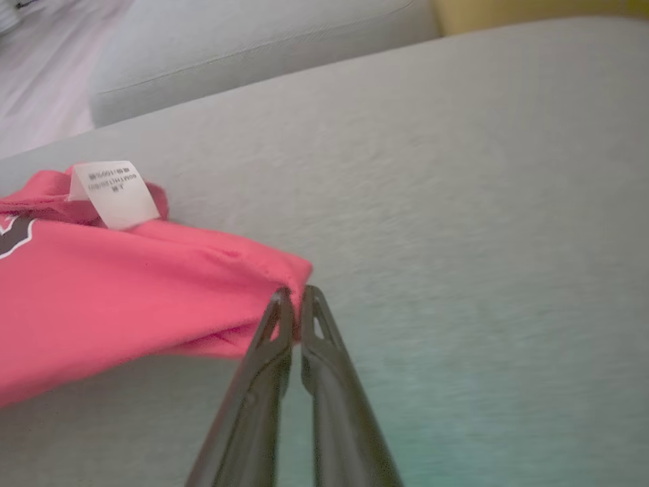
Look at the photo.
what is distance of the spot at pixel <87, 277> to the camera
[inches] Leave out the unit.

6.1

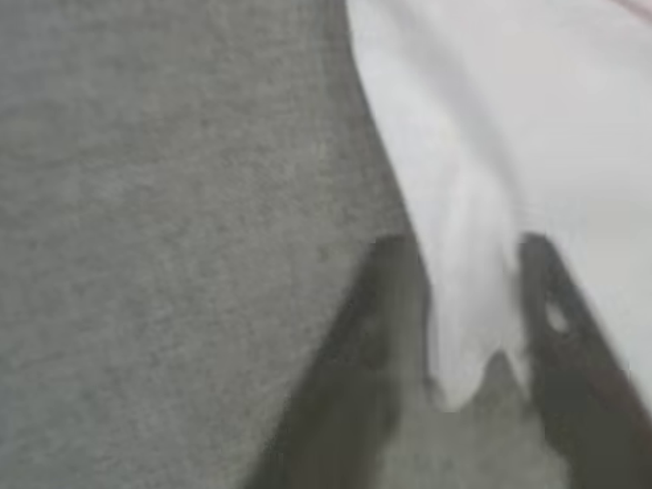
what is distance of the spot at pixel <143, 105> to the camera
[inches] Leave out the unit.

4.1

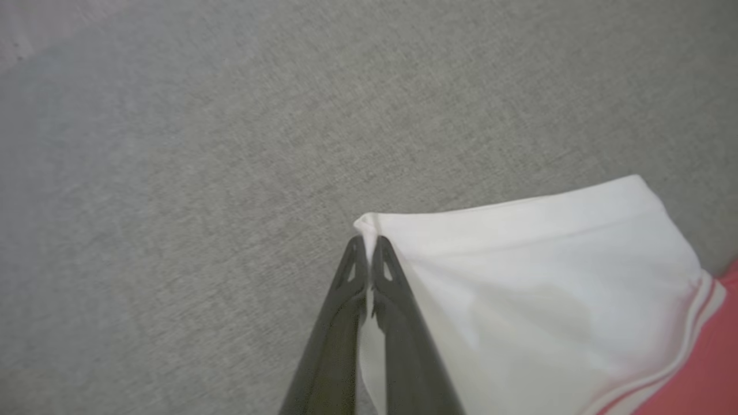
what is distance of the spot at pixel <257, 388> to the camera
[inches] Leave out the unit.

3.9

